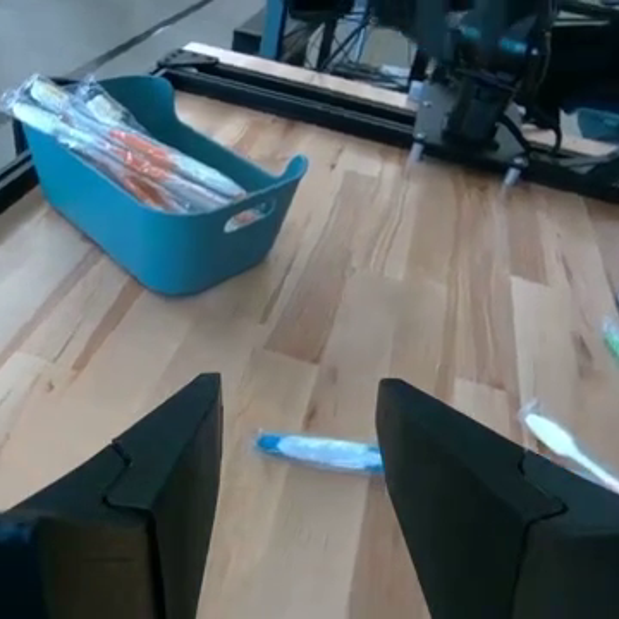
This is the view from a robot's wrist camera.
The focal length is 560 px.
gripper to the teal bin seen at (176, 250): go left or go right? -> left
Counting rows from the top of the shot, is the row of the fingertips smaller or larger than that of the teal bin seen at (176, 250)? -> larger
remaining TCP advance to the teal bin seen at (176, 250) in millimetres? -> 253 mm
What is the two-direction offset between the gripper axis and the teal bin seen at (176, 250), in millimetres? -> 59 mm to the left and 28 mm down
